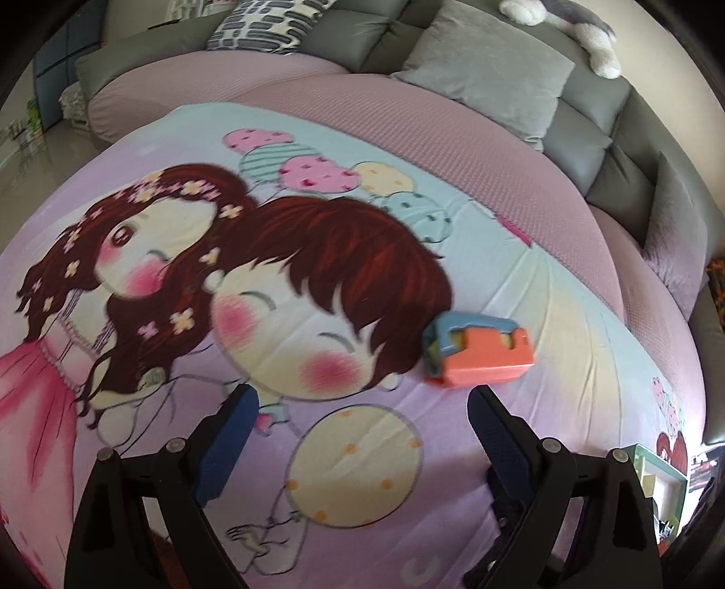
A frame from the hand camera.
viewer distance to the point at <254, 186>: 7in
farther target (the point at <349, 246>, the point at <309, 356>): the point at <349, 246>
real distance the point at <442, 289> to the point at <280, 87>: 18in
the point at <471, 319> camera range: 6in
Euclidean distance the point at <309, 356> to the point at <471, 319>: 4in
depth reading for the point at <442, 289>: 7in
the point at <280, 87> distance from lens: 14in
